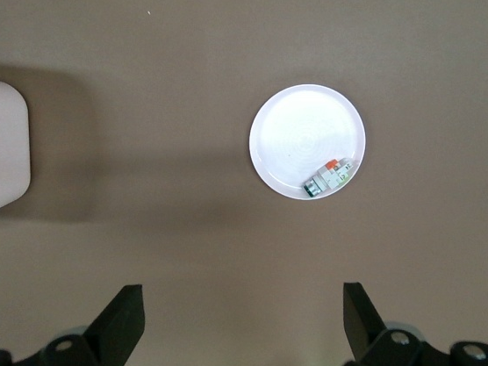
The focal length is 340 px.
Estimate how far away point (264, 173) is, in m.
0.558
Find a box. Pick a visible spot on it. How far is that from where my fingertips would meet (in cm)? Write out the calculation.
Where the fingertips would meet: at (243, 290), depth ≈ 16.4 cm
Box: at (3, 148), depth ≈ 48.4 cm
Ahead = object depth - fingertip depth = 48.4 - 16.4 = 32.0 cm
Right of the fingertips ≈ -36.8 cm
Down from the fingertips ≈ -8.5 cm
Distance = sqrt(ahead^2 + right^2 + down^2) = sqrt(32.0^2 + (-36.8)^2 + (-8.5)^2) = 49.5 cm
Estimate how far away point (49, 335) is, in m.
0.626
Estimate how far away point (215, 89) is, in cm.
54.5
